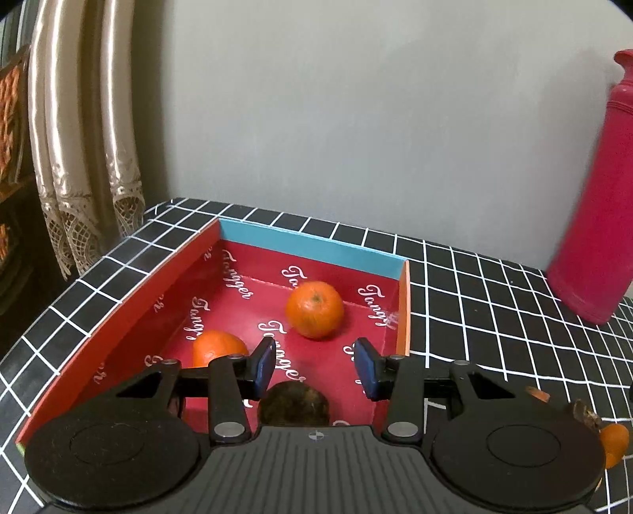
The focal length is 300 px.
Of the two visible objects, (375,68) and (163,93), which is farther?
(163,93)

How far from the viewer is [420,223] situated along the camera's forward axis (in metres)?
0.401

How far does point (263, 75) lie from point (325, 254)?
29.1 centimetres

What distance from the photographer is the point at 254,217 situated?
387 millimetres

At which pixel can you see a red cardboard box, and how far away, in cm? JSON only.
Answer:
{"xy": [313, 247], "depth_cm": 24.4}

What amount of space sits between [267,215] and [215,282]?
159mm

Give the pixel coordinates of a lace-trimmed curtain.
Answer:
(79, 158)

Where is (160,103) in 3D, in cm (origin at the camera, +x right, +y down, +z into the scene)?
(-26.9, -29.1, 39.8)

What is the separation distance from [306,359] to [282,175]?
0.983ft

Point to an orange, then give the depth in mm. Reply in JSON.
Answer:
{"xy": [315, 303], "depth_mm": 215}

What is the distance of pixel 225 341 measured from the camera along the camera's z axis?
0.169 meters

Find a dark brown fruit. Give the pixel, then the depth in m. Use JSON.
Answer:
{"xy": [295, 405], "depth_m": 0.149}

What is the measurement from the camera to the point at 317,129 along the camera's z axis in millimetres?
371

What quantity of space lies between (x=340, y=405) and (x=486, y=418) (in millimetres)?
136

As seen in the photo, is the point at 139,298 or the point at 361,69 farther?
the point at 361,69

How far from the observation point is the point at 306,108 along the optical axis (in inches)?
14.09

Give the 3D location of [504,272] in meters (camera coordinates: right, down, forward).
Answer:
(0.254, 0.001, 0.338)

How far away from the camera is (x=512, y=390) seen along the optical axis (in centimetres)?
6.9

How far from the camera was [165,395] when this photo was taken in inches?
2.74

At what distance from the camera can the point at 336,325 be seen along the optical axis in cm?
22.1

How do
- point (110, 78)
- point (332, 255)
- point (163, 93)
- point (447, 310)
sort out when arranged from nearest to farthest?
point (332, 255) < point (447, 310) < point (110, 78) < point (163, 93)
